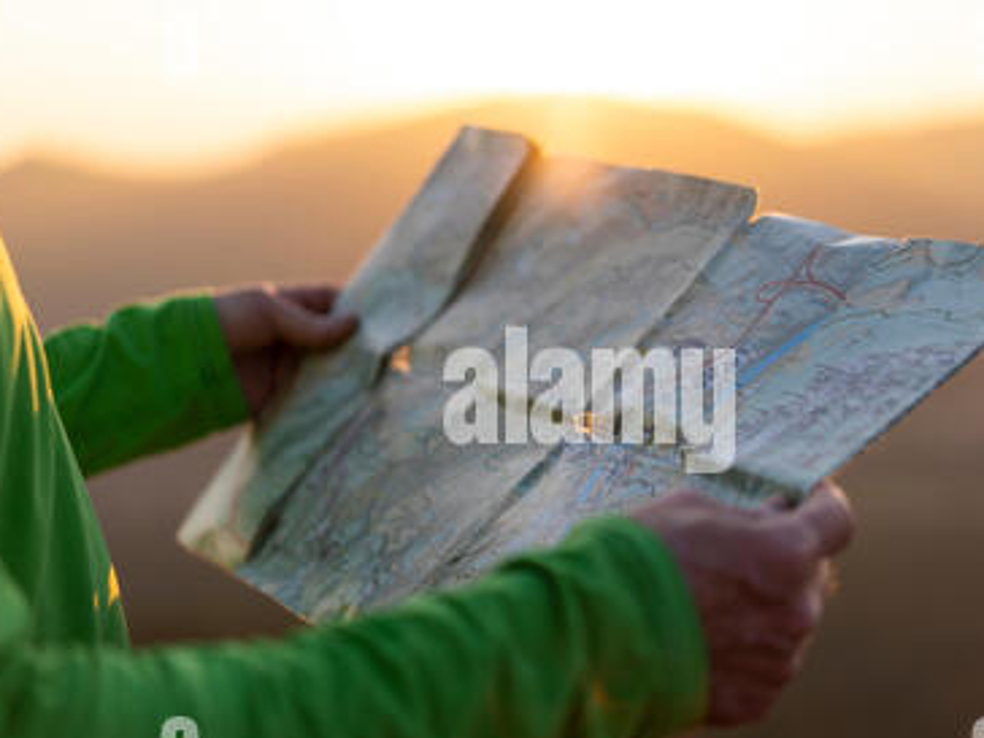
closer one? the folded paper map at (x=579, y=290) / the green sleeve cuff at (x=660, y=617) Between the folded paper map at (x=579, y=290) and the green sleeve cuff at (x=660, y=617), the one more in the foreground is the green sleeve cuff.
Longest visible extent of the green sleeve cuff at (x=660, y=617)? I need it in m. Lengthwise, the green sleeve cuff at (x=660, y=617) comes in at around 0.097 m.
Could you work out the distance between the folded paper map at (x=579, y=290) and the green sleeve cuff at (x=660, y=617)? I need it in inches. The Euclidean distance from the folded paper map at (x=579, y=290) to the green sleeve cuff at (x=660, y=617) measures 14.0 in.
